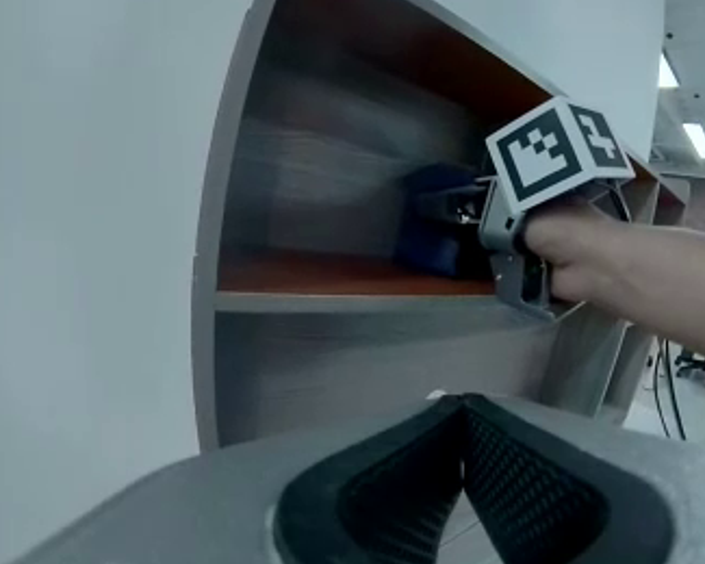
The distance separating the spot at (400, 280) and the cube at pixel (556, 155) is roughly 17.0 centimetres.
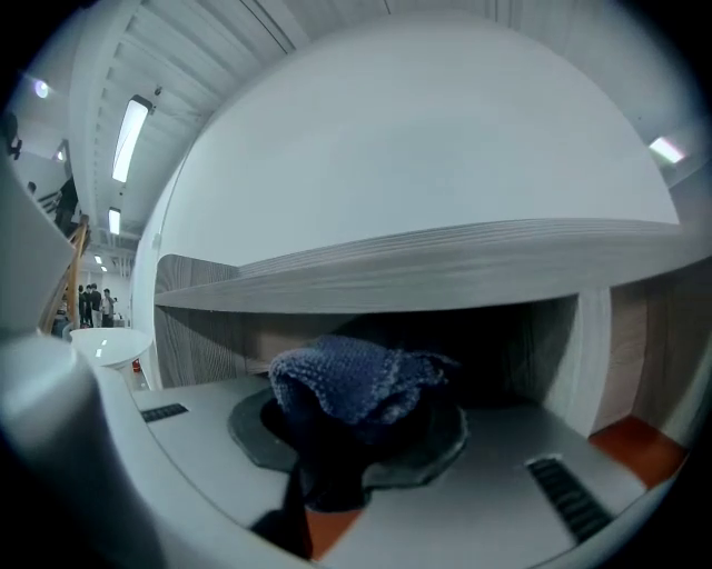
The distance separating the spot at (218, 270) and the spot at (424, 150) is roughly 33.7 centimetres.
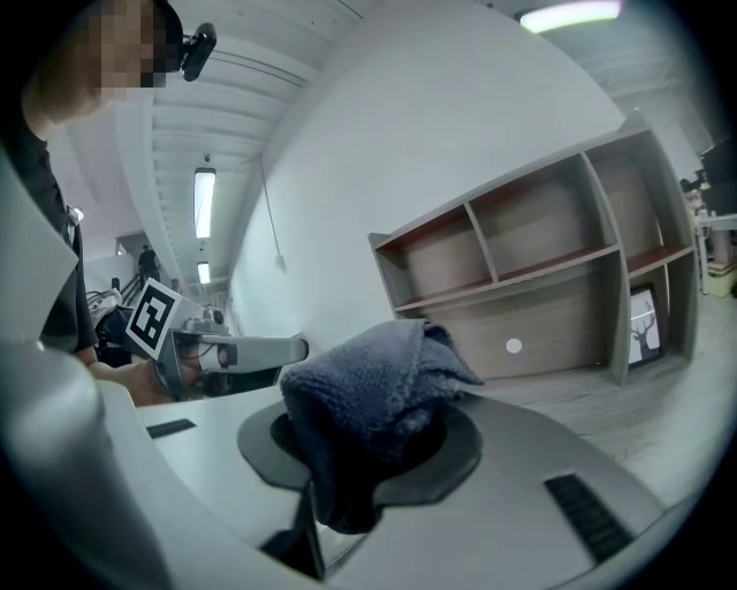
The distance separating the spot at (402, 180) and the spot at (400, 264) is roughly 33.0 centimetres.
